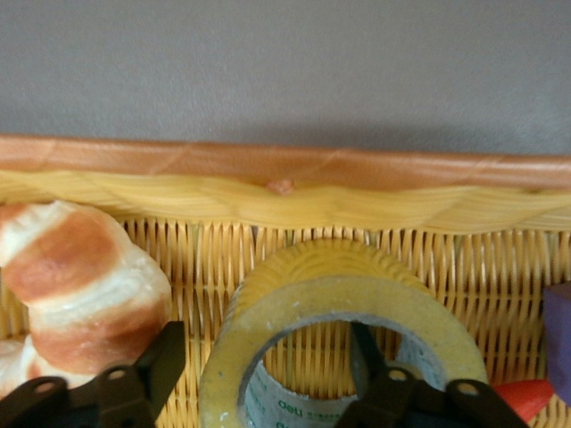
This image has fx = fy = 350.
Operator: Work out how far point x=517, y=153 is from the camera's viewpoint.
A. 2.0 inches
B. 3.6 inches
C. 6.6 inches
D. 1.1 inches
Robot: C
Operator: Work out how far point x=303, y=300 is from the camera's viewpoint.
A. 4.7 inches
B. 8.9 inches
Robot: A
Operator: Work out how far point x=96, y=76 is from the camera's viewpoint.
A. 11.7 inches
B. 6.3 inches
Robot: B
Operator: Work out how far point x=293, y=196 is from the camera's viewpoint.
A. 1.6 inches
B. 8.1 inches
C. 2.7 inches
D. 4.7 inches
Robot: D
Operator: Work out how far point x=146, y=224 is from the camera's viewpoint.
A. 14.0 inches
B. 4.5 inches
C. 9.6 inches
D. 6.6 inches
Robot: D
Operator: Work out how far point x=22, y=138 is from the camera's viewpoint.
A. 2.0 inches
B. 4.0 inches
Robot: B
